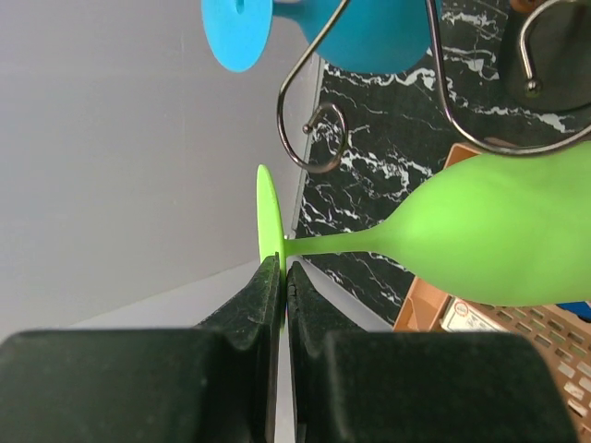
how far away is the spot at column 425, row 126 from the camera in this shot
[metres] 0.498 metres
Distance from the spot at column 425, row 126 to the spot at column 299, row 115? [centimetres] 24.8 centimetres
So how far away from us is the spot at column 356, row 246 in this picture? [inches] 6.4 inches
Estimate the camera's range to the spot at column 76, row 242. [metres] 0.531 metres
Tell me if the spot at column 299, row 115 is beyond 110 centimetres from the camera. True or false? false
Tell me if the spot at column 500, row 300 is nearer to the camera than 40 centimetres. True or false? true
